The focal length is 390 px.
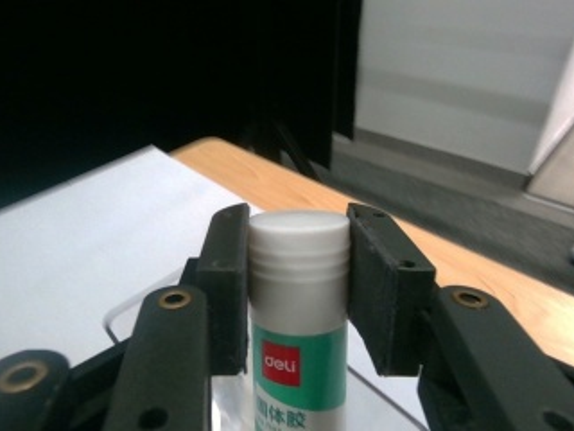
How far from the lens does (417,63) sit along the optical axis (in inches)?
58.71

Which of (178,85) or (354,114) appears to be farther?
(354,114)

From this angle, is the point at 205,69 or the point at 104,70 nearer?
the point at 104,70

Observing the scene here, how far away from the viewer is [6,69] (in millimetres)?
896

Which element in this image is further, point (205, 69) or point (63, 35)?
point (205, 69)

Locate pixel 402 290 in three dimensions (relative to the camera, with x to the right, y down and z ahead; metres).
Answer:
(0.021, 0.014, 0.074)

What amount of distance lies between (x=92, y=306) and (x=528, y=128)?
58.37 inches

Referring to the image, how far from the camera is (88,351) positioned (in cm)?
27.4

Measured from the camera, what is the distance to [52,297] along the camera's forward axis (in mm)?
318

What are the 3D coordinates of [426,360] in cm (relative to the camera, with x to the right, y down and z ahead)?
(2.6, 2.7, 7.5)

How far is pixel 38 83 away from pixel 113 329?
94.4 cm

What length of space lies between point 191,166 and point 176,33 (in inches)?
33.70

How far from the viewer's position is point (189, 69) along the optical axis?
1.258 meters

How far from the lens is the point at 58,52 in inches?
38.13

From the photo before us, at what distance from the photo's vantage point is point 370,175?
161.7 cm

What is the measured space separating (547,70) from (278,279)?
4.877 ft

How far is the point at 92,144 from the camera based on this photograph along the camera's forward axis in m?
1.121

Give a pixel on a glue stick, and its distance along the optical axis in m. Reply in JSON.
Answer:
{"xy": [298, 315], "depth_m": 0.091}
